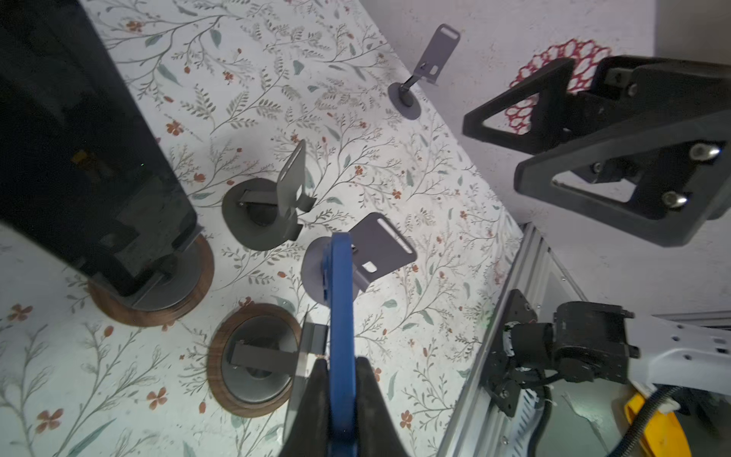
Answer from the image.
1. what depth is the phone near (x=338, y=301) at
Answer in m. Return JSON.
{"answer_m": 0.080}
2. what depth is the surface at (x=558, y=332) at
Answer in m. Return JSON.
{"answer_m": 0.349}
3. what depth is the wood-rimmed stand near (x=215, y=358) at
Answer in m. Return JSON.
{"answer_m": 0.231}
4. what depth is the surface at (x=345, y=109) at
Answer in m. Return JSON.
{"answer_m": 0.432}
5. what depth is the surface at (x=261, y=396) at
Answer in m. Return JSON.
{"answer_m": 0.236}
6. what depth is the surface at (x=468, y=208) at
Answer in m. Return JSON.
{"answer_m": 0.514}
